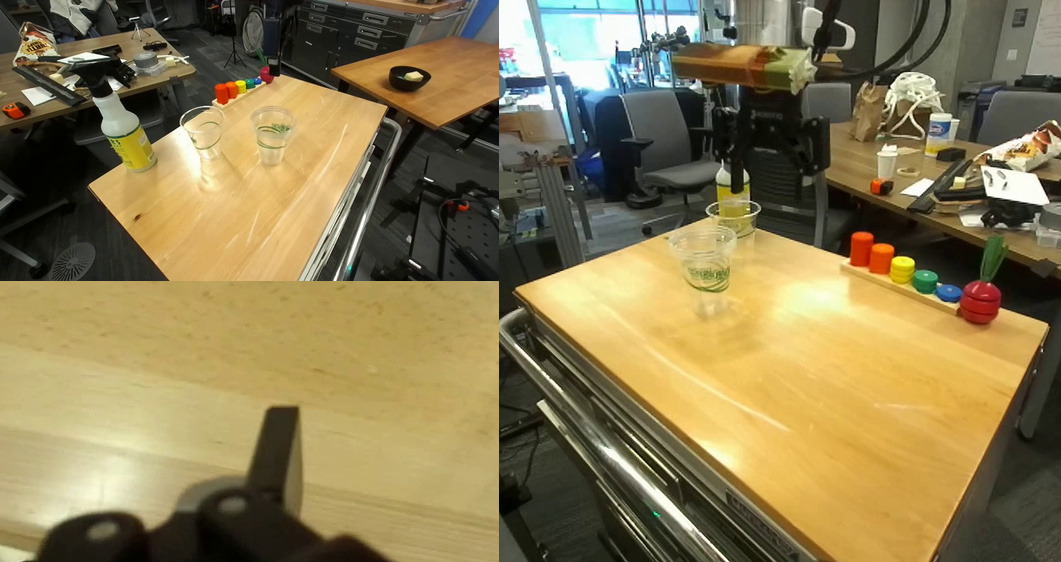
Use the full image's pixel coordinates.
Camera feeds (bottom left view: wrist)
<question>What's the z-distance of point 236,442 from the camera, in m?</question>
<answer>0.357 meters</answer>
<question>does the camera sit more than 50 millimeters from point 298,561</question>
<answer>yes</answer>
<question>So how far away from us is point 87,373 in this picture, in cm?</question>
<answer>35.1 centimeters</answer>
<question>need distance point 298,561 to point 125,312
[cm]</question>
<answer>26.3 centimeters</answer>
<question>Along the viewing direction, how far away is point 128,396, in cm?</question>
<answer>35.3 centimeters</answer>
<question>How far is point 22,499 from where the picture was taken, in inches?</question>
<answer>15.1 inches</answer>
